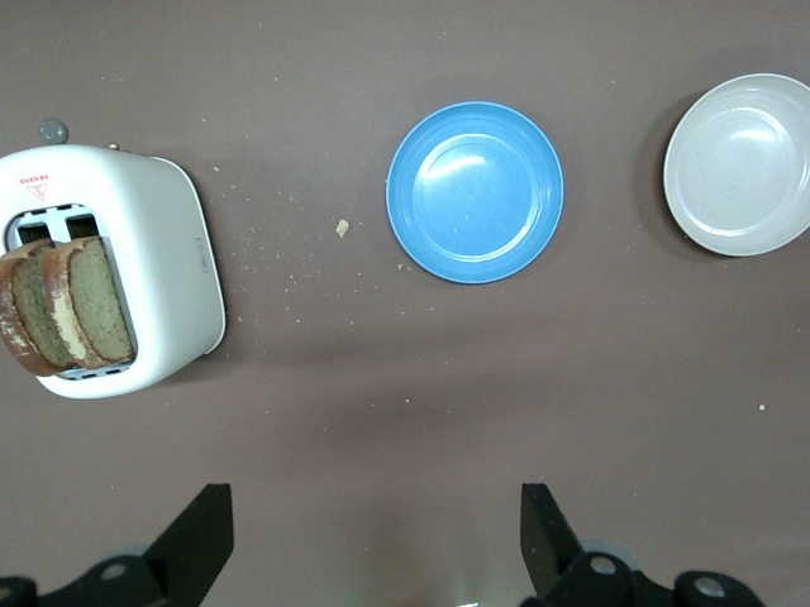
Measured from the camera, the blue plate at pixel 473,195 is 56 cm away.
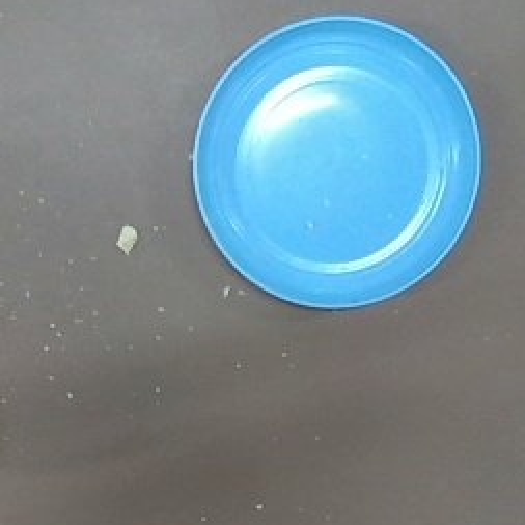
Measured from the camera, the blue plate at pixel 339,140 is 57 cm away.
